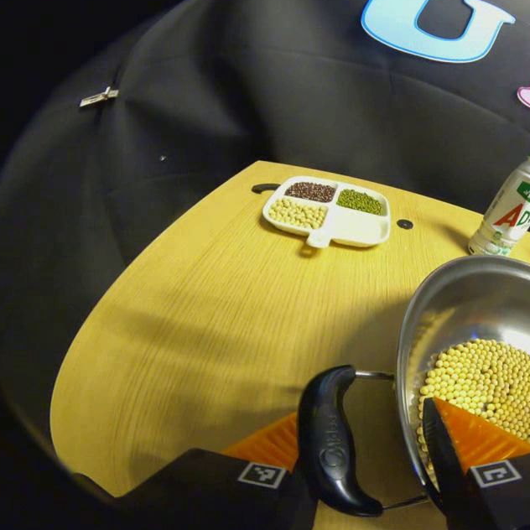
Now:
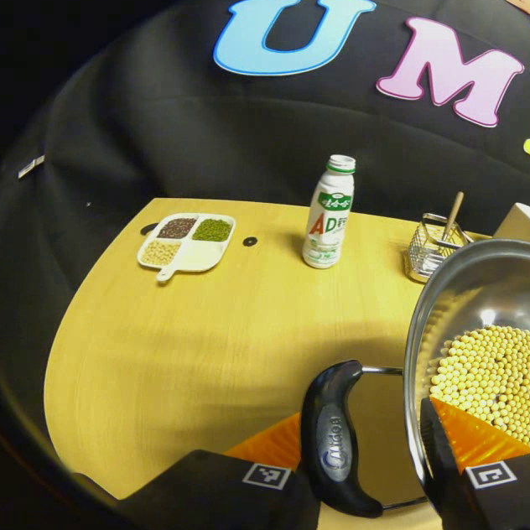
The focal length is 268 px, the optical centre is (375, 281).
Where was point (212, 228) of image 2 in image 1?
[358, 200]
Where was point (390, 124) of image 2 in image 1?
[522, 133]
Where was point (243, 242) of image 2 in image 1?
[398, 223]
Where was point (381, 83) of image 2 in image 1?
[521, 92]
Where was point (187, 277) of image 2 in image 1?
[342, 252]
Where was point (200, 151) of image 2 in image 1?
[329, 117]
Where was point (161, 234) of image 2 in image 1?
[290, 194]
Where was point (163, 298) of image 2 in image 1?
[314, 275]
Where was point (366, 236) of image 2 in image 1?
hidden
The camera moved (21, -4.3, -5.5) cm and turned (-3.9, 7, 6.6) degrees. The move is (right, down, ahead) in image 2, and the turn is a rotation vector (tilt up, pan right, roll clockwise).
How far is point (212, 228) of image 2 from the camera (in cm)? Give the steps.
In image 1: (358, 200)
Lens distortion: too large to triangulate
Depth ≈ 41.5 cm
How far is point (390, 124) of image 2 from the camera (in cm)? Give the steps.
In image 1: (522, 133)
Lens distortion: too large to triangulate
Depth ≈ 52.8 cm
